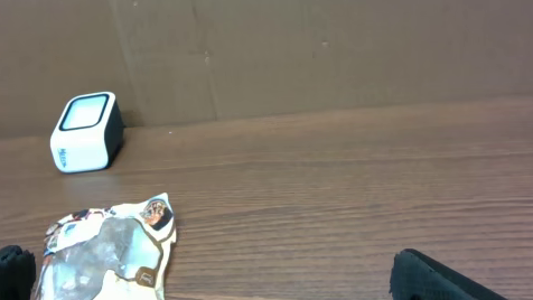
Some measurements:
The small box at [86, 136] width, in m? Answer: Around 0.116 m across.
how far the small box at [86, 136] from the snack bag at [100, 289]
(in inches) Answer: Close to 11.4 in.
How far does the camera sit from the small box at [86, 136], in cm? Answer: 54.6 cm from the camera.
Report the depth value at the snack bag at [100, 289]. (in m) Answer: Around 0.307 m.
